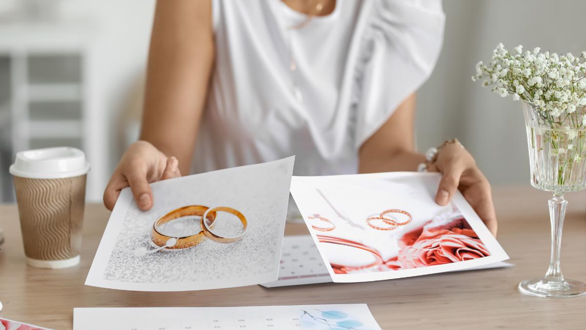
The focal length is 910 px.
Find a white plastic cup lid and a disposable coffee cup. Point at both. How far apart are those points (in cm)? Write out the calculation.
White plastic cup lid: at (50, 163), depth ≈ 102.7 cm
Disposable coffee cup: at (51, 204), depth ≈ 104.5 cm
Gap in the image plane ≈ 4.7 cm
Depth gap = 104.5 - 102.7 = 1.8 cm
Straight-line distance = √(gap in the image plane² + depth gap²) = √(4.7² + 1.8²) = 5.0 cm
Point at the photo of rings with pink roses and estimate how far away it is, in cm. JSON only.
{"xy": [391, 227], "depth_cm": 102.8}
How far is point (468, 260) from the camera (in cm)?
100.8
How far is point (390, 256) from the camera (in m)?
0.99
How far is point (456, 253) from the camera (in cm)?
101.5
